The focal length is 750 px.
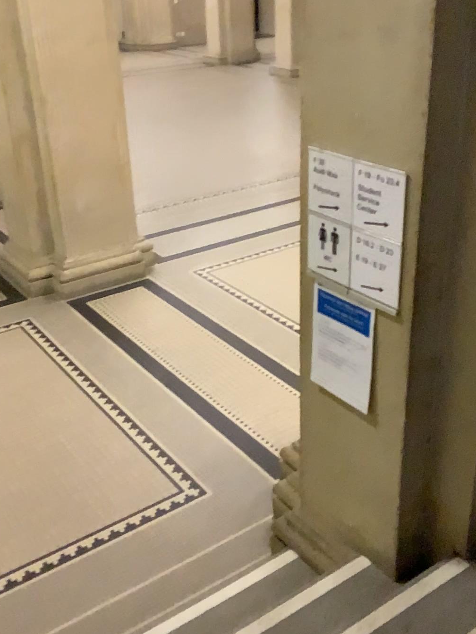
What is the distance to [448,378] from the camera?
2.36 metres

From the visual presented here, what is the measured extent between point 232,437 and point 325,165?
2.06 metres

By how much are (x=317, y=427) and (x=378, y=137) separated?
3.86 ft

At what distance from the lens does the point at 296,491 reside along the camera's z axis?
10.2 ft

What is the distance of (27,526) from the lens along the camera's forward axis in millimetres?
3515

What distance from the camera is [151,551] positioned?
11.0 ft

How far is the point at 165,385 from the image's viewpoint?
15.0 ft

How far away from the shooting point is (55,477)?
12.6 feet

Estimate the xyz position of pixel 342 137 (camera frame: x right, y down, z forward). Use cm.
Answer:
(32, -55, 227)

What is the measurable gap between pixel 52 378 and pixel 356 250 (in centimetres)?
285

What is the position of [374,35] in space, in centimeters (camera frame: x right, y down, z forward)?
(38, -78, 204)

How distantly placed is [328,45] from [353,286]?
0.76 metres

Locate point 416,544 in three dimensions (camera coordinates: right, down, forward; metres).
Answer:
(0.65, 0.83, 2.73)

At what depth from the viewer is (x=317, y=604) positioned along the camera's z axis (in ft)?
8.67

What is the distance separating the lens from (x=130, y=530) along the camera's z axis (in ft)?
11.4

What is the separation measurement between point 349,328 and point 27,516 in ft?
6.42

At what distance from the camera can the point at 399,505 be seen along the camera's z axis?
103 inches
